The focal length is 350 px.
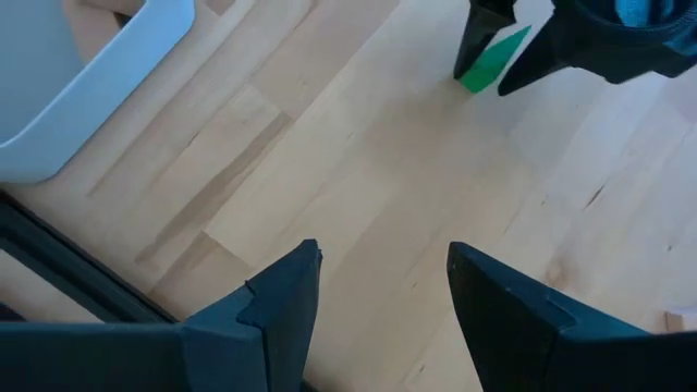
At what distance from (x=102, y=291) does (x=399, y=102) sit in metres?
0.25

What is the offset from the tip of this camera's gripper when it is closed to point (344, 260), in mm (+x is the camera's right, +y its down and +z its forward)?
(-15, 27, 159)

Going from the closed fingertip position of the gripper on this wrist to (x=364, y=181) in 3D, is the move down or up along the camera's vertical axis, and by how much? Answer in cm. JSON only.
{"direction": "up", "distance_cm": 3.4}

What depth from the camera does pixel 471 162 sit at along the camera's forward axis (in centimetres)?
29.2

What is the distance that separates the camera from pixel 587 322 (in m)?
0.06

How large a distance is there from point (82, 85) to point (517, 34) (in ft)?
0.92

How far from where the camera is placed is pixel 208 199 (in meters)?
0.25

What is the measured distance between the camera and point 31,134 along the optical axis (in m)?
0.19

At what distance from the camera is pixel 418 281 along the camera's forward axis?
0.909 ft

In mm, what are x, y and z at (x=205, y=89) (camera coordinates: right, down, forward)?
(-108, -82, 259)

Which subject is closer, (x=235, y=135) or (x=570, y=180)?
(x=235, y=135)

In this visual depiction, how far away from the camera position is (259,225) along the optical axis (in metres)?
0.26

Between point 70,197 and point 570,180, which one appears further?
point 570,180

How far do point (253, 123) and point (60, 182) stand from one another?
136 mm

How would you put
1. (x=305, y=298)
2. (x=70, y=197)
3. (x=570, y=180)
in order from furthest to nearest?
(x=570, y=180) → (x=70, y=197) → (x=305, y=298)

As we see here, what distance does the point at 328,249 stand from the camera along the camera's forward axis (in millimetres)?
267

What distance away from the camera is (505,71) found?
11.82 inches

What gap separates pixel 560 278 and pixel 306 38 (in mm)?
289

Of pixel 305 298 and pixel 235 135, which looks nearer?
pixel 305 298

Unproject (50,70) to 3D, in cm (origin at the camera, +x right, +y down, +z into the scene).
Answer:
(-20.6, -8.9, 23.9)

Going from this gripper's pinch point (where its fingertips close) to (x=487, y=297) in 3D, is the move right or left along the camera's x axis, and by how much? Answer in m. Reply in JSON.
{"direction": "right", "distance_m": 0.020}

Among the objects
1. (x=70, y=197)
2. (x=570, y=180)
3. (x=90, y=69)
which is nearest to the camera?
(x=90, y=69)

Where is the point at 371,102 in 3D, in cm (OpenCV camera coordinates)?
(1.6, -7.8, 28.1)

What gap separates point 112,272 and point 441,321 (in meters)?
0.24

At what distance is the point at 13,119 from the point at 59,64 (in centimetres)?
4.7

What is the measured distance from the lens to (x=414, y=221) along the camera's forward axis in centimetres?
28.0

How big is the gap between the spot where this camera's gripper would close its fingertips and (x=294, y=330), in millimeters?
40
